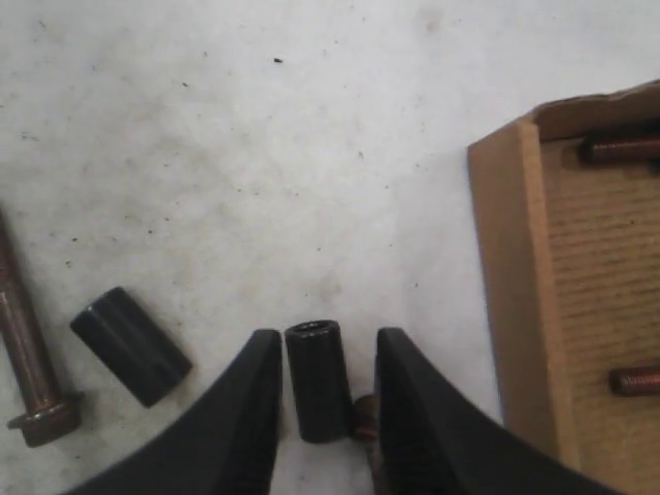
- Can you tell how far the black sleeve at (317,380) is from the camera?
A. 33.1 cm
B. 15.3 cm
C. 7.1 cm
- B
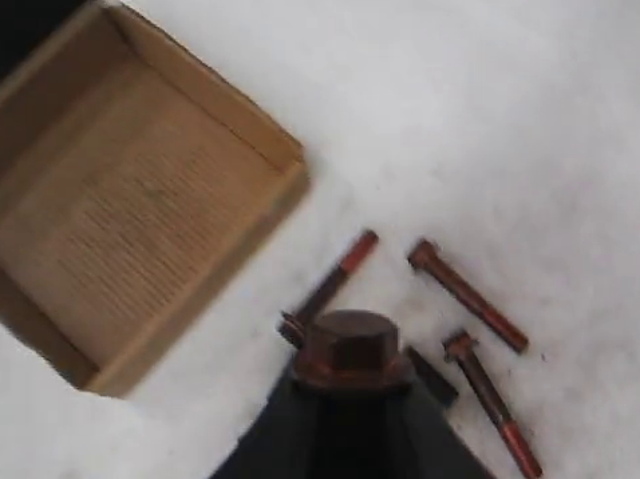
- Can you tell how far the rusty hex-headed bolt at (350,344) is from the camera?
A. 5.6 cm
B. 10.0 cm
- B
